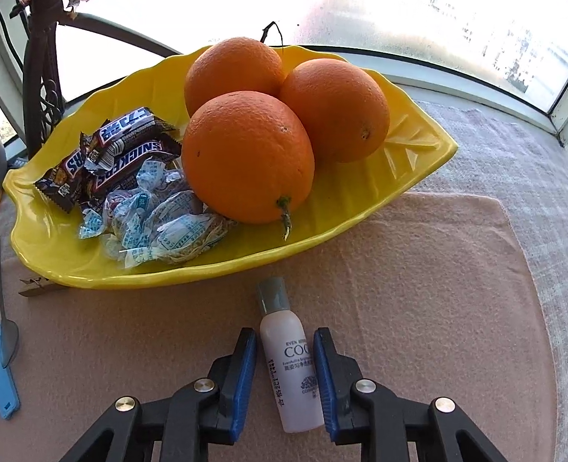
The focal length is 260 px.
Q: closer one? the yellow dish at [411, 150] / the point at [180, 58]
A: Between the yellow dish at [411, 150] and the point at [180, 58], the one more in the foreground is the yellow dish at [411, 150].
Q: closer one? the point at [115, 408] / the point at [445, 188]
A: Between the point at [115, 408] and the point at [445, 188], the one more in the foreground is the point at [115, 408].
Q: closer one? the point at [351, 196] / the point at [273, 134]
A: Between the point at [351, 196] and the point at [273, 134], the one more in the foreground is the point at [273, 134].
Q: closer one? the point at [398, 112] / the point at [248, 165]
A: Between the point at [398, 112] and the point at [248, 165], the one more in the foreground is the point at [248, 165].
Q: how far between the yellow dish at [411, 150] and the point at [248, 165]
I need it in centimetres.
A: A straight line from the yellow dish at [411, 150] to the point at [248, 165] would be 10.7 cm long.
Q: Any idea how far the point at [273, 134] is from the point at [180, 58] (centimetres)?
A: The actual distance between the point at [273, 134] and the point at [180, 58] is close to 16.7 cm.
